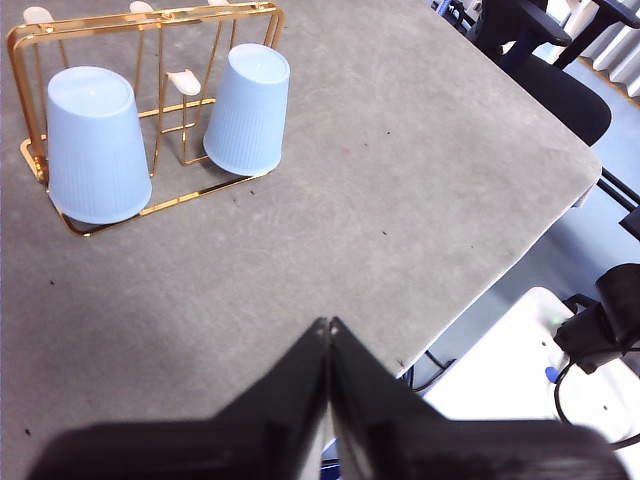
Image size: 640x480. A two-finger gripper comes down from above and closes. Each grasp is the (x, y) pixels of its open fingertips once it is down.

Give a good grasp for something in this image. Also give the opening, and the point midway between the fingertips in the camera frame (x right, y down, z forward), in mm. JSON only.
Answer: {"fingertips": [[30, 130], [154, 129]], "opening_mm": 83, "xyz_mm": [-174, -84, 343]}

